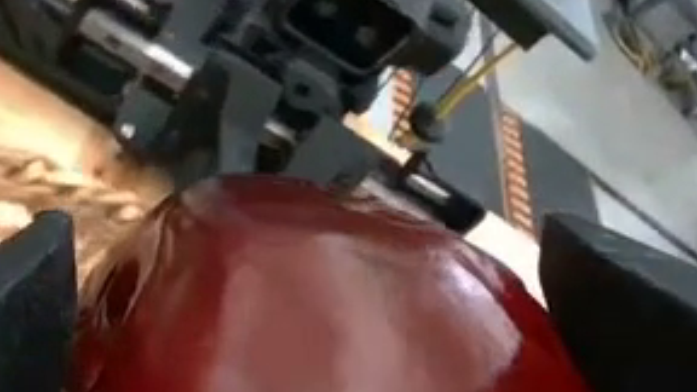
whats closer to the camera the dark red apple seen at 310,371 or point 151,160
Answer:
the dark red apple seen at 310,371
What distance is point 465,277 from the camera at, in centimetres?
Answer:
9.3 centimetres
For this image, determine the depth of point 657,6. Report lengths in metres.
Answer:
4.982 metres
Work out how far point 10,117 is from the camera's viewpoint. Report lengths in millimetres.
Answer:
470 millimetres
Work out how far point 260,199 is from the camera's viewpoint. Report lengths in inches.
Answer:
3.8 inches
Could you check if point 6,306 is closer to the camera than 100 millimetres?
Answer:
yep
